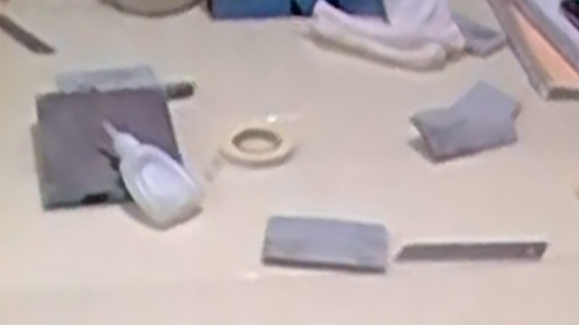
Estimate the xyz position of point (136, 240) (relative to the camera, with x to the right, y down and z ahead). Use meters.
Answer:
(-0.098, 0.050, 0.831)

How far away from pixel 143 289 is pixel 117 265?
2.7cm

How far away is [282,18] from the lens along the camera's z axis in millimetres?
1069

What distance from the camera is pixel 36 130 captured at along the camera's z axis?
2.995 ft

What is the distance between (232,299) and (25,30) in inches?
13.59

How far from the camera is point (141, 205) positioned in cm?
84.4

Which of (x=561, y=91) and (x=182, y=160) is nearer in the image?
(x=182, y=160)

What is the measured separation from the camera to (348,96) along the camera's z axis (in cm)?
96.9

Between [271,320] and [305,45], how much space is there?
1.106ft

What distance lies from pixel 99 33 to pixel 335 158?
0.242 m

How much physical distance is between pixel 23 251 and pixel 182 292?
0.111 metres

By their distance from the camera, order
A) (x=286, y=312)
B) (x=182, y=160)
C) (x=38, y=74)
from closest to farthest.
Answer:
(x=286, y=312), (x=182, y=160), (x=38, y=74)

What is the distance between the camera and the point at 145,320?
781 millimetres

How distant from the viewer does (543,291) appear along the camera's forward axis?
811 mm

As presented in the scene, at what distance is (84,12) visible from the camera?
41.17 inches

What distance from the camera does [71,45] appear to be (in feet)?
3.338

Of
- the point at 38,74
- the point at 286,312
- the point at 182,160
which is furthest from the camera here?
the point at 38,74

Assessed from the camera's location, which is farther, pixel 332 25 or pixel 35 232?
pixel 332 25

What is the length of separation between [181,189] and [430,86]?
0.231 metres

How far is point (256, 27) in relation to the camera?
1060mm

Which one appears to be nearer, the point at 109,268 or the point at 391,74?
the point at 109,268

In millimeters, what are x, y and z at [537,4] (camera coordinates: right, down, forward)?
(209, -134, 1106)

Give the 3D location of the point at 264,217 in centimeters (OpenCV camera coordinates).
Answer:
(-1.6, 3.6, 84.8)
